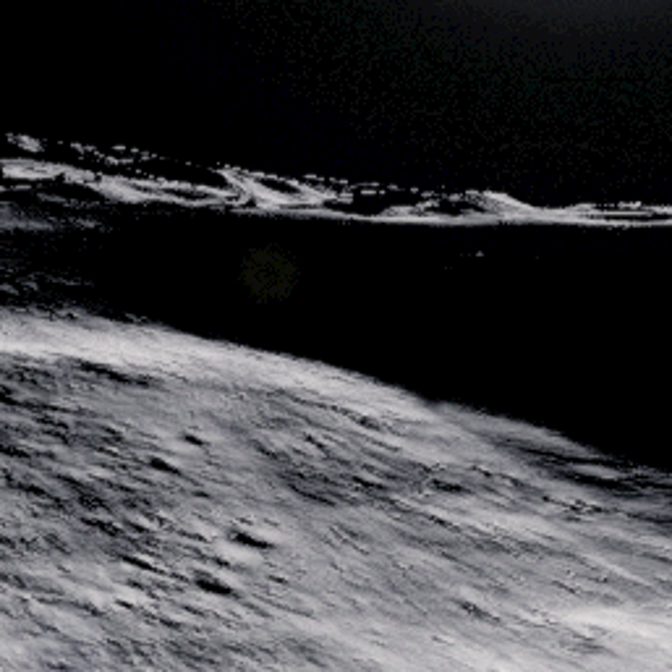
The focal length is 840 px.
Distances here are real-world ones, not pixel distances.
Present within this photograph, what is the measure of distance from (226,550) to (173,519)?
228cm

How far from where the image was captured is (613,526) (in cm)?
2924

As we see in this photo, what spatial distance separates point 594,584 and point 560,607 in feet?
7.39

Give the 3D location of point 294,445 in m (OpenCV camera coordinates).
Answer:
(-1.74, 4.29, 31.76)

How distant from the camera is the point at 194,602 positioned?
1932 centimetres

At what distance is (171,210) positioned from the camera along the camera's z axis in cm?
8019

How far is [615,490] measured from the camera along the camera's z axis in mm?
33059

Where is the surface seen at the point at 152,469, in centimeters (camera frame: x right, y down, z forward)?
(-619, 453, 2712)

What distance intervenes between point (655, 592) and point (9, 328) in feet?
118

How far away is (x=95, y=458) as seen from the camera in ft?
89.1

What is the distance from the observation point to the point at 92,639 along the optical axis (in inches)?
661

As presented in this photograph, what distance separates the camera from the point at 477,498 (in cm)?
3025

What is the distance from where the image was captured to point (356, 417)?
37223 mm

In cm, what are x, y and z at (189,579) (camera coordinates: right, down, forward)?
(-376, 625, 2048)

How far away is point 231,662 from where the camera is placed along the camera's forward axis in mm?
16983
